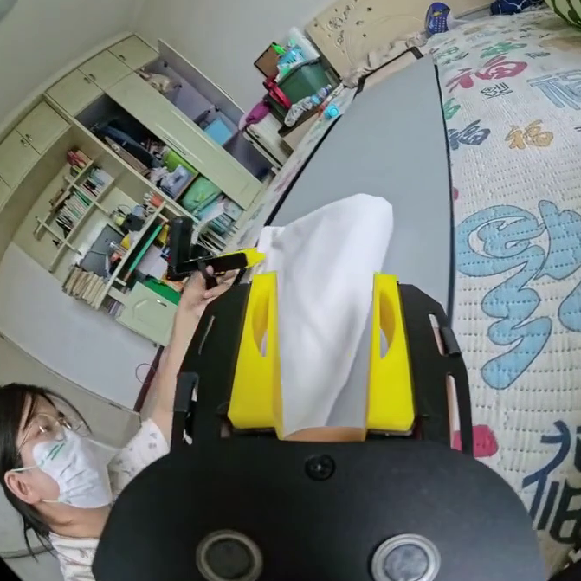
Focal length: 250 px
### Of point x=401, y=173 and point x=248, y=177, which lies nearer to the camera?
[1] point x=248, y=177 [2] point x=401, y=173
[2]

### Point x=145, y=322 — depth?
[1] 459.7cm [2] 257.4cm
[2]

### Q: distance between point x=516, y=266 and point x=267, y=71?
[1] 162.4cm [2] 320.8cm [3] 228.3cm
[2]

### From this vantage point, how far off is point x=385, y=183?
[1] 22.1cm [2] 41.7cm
[2]

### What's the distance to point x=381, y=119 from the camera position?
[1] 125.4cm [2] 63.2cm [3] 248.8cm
[2]

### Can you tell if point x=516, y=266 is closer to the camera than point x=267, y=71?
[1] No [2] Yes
[2]

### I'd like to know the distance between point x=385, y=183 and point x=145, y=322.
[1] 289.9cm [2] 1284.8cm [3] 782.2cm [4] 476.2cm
[1]

